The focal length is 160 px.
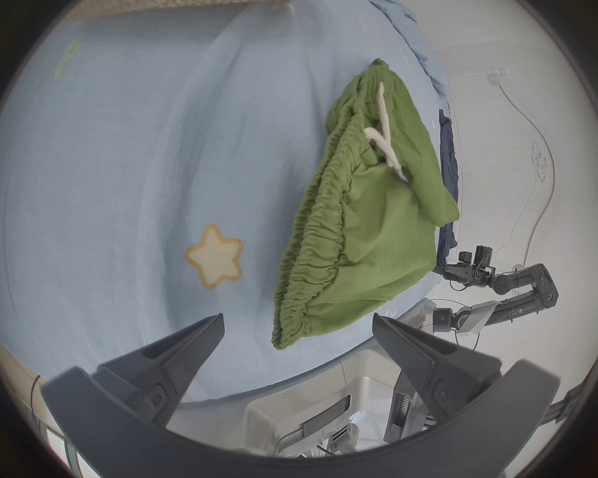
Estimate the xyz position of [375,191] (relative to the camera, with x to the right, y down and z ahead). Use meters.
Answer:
(0.062, -0.039, 0.121)

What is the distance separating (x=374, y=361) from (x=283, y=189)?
0.286 meters

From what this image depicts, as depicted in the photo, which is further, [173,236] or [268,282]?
[268,282]

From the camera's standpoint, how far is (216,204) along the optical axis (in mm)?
87

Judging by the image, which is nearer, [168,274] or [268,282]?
[168,274]

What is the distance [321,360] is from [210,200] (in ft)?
0.664

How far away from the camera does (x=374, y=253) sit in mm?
118

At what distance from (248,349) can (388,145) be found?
20.6cm

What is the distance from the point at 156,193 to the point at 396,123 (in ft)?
0.693

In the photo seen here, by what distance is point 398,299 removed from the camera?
276mm

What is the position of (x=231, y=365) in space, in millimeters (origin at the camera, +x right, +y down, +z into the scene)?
(-54, 100, 102)

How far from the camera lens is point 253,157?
0.094 m

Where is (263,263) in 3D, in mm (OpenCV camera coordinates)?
(-25, 17, 109)

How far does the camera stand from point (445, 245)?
44.5cm

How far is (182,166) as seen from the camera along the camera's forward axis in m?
0.071

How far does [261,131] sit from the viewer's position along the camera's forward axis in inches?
3.69

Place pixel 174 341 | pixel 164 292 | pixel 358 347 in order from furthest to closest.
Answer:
1. pixel 358 347
2. pixel 164 292
3. pixel 174 341

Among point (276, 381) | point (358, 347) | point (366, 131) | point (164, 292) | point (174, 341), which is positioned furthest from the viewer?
point (358, 347)

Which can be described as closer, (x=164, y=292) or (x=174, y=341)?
(x=174, y=341)

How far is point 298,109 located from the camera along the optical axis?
0.105 meters

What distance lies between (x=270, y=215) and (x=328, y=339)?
15.3 cm

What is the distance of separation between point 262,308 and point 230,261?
44 millimetres

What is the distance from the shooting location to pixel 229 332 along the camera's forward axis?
0.326 ft
